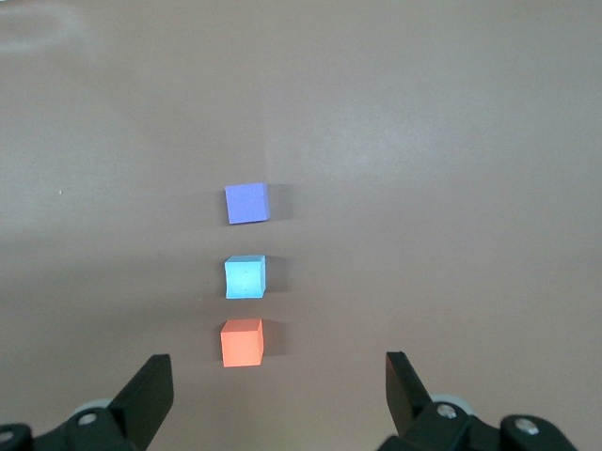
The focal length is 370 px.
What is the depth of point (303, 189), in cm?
63.3
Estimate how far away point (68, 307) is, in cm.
66.6
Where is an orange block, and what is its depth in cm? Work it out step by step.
Pixel: (242, 342)
Edges: (241, 320), (243, 367)
Apparent size = √((243 - 241)² + (367 - 320)²) = 47 px
Real size ≈ 7.9 cm
Depth = focal length × real size / apparent size = 370 × 7.9 / 47 = 62.2 cm
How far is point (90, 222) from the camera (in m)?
0.647
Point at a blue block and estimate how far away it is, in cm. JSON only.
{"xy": [245, 276], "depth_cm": 59.3}
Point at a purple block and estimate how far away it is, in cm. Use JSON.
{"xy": [245, 202], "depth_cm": 57.6}
